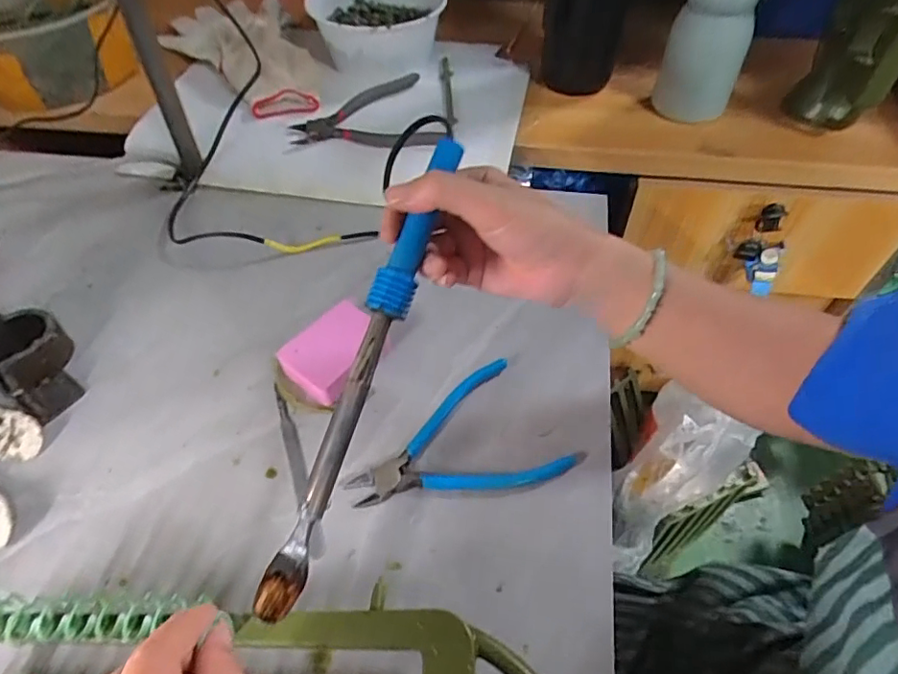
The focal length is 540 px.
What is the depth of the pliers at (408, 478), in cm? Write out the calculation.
Opposite edges: (345, 489), (504, 359)
Real size across the line of sight ≈ 15.0 cm
Apparent size = √((504 − 345)² + (489 − 359)²) = 205 px
Distance from the camera = focal length × real size / apparent size = 540 × 15.0 / 205 = 39.5 cm
